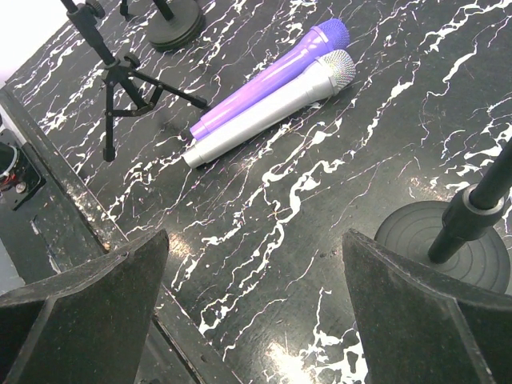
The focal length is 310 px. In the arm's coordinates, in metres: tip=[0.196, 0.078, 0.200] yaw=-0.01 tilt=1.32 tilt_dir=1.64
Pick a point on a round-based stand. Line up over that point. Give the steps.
Round-based stand: at (481, 264)
Going straight down, the gripper lands at: (313, 292)
Offset right in the picture ≈ 0.146 m
Offset up in the picture ≈ 0.014 m
Picture right, in the arm's axes = (cos(yaw), sin(yaw)) = (cos(-0.01), sin(-0.01)) = (1.000, -0.010)
Picture up, in the arm's axes = (-sin(yaw), cos(yaw)) = (0.010, 1.000)
Move = offset right · picture right + offset up · picture up = 0.146 · (1.000, -0.010) + 0.014 · (0.010, 1.000) = (0.146, 0.013) m
Target = tip + move = (0.196, 0.078) + (0.146, 0.013) = (0.342, 0.091) m
Distance to move = √(0.146² + 0.013²) = 0.147 m
Lined up already (within 0.02 m)? 0.147 ≥ 0.02, so no
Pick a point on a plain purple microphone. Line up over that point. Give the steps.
Plain purple microphone: at (326, 38)
Going straight down, the gripper lands at: (313, 292)
Offset right in the picture ≈ 0.045 m
Offset up in the picture ≈ 0.288 m
Picture right, in the arm's axes = (cos(yaw), sin(yaw)) = (cos(-0.01), sin(-0.01)) = (1.000, -0.010)
Picture up, in the arm's axes = (-sin(yaw), cos(yaw)) = (0.010, 1.000)
Move = offset right · picture right + offset up · picture up = 0.045 · (1.000, -0.010) + 0.288 · (0.010, 1.000) = (0.048, 0.288) m
Target = tip + move = (0.196, 0.078) + (0.048, 0.288) = (0.244, 0.366) m
Distance to move = √(0.048² + 0.288²) = 0.292 m
Lined up already (within 0.02 m)? 0.292 ≥ 0.02, so no
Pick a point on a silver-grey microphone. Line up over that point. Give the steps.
Silver-grey microphone: at (331, 72)
Going straight down, the gripper lands at: (313, 292)
Offset right in the picture ≈ 0.047 m
Offset up in the picture ≈ 0.234 m
Picture right, in the arm's axes = (cos(yaw), sin(yaw)) = (cos(-0.01), sin(-0.01)) = (1.000, -0.010)
Picture up, in the arm's axes = (-sin(yaw), cos(yaw)) = (0.010, 1.000)
Move = offset right · picture right + offset up · picture up = 0.047 · (1.000, -0.010) + 0.234 · (0.010, 1.000) = (0.049, 0.234) m
Target = tip + move = (0.196, 0.078) + (0.049, 0.234) = (0.245, 0.312) m
Distance to move = √(0.049² + 0.234²) = 0.239 m
Lined up already (within 0.02 m)? 0.239 ≥ 0.02, so no
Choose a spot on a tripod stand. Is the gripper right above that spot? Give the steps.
Tripod stand: at (82, 15)
Going straight down, the gripper lands at: (313, 292)
Offset right in the picture ≈ -0.202 m
Offset up in the picture ≈ 0.274 m
Picture right, in the arm's axes = (cos(yaw), sin(yaw)) = (cos(-0.01), sin(-0.01)) = (1.000, -0.010)
Picture up, in the arm's axes = (-sin(yaw), cos(yaw)) = (0.010, 1.000)
Move = offset right · picture right + offset up · picture up = -0.202 · (1.000, -0.010) + 0.274 · (0.010, 1.000) = (-0.199, 0.276) m
Target = tip + move = (0.196, 0.078) + (-0.199, 0.276) = (-0.003, 0.354) m
Distance to move = √((-0.199)² + 0.276²) = 0.340 m
Lined up (within 0.02 m)? 0.340 ≥ 0.02, so no
